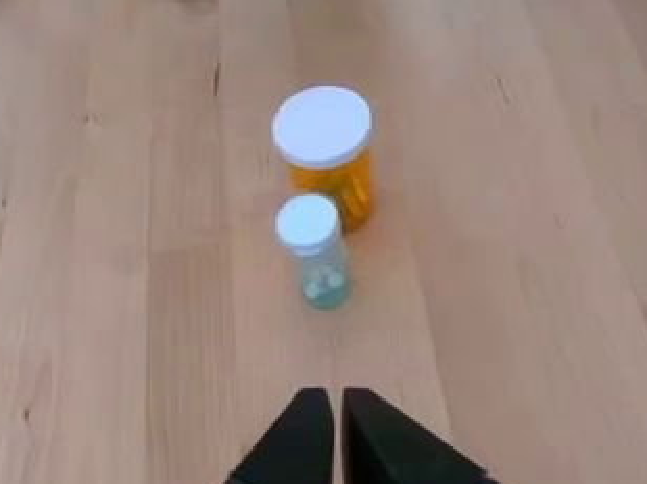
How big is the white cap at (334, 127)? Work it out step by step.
True span ~ 4.4 cm
Opposite edges: (274, 127), (370, 127)
Span in the image = 370 - 274 = 96 px
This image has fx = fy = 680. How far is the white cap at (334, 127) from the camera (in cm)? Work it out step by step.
Distance from the camera = focal length * true span / span in the image = 680 * 4.4 / 96 = 31.2 cm
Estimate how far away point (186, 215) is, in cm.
38.4
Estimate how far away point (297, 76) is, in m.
0.417
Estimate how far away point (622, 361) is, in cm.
29.3
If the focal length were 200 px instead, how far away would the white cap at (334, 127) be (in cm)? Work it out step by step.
Distance from the camera = focal length * true span / span in the image = 200 * 4.4 / 96 = 9.2 cm
